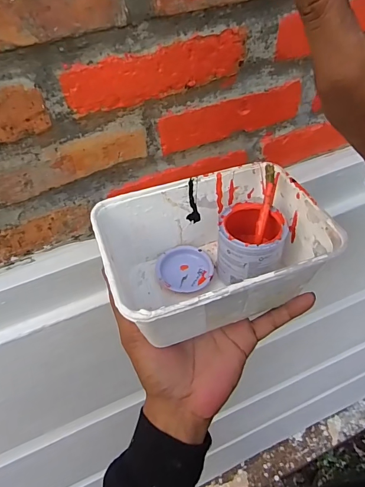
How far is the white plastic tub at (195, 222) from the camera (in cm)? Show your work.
Opposite edges: (116, 308), (345, 231)
True size ≈ 20.1 cm
Size in pixels = √((345 − 116)² + (308 − 231)²) = 242 px
Focal length ≈ 360 px
Distance = focal length × true size ÷ size in pixels = 360 × 20.1 ÷ 242 = 29.9 cm
